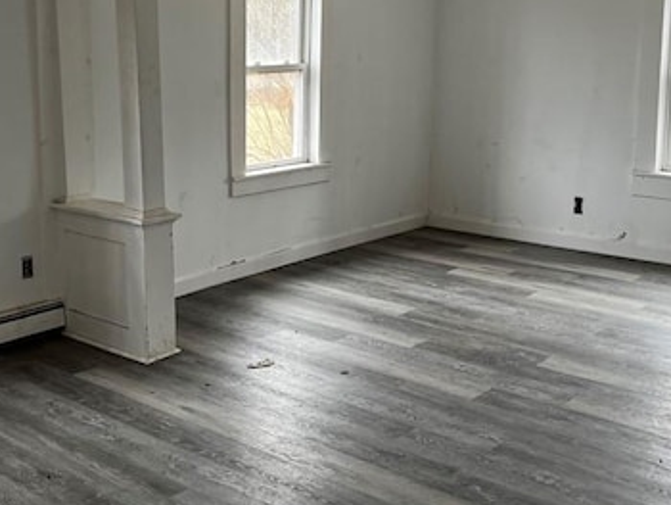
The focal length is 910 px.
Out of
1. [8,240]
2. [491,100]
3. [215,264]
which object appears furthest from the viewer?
[491,100]

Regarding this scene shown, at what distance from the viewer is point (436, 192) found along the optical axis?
25.2 ft

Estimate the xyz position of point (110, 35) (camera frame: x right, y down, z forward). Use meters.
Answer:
(-1.26, -1.21, 4.95)

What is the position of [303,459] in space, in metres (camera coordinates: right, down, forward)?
(-0.13, 0.80, 3.65)

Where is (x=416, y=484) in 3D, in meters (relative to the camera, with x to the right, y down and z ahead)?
(0.30, 0.85, 3.49)

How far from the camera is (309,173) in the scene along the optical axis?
6450mm

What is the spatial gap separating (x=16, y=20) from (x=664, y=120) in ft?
14.5

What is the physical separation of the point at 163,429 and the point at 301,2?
3.43 meters

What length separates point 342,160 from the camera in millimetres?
6773

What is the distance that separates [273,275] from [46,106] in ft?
6.76

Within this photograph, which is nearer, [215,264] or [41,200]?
[41,200]

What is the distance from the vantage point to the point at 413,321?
5.30 meters

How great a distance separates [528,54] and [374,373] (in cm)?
346

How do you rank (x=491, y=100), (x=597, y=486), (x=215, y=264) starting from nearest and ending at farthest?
(x=597, y=486) < (x=215, y=264) < (x=491, y=100)

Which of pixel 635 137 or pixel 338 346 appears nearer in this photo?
pixel 338 346

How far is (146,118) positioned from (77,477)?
1799 millimetres

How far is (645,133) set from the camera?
21.6 feet

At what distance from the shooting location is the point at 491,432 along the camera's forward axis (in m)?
3.92

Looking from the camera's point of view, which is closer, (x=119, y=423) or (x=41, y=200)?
(x=119, y=423)

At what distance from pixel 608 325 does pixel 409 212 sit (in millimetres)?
2560

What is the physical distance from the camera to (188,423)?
3.93m

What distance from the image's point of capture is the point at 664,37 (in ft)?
20.8

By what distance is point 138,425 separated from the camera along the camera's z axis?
3903 millimetres
